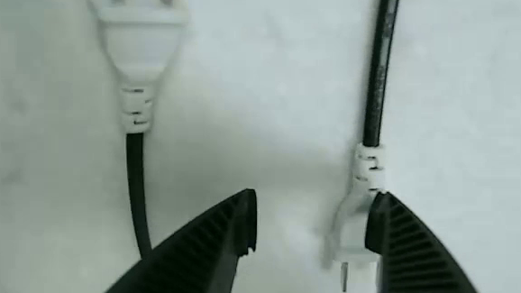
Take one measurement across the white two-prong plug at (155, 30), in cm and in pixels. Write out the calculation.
Actual span ≈ 2.2 cm
Opposite edges: (101, 38), (185, 26)
Span in pixels = sqrt((185 - 101)^2 + (38 - 26)^2) = 85 px
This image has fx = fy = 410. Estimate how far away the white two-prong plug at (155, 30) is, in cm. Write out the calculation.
Distance = focal length * actual span / span in pixels = 410 * 2.2 / 85 = 10.6 cm
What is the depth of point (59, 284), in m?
0.166
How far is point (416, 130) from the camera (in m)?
0.130
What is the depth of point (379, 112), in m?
0.125
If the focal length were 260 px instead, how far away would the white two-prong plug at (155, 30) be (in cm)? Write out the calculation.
Distance = focal length * actual span / span in pixels = 260 * 2.2 / 85 = 6.7 cm
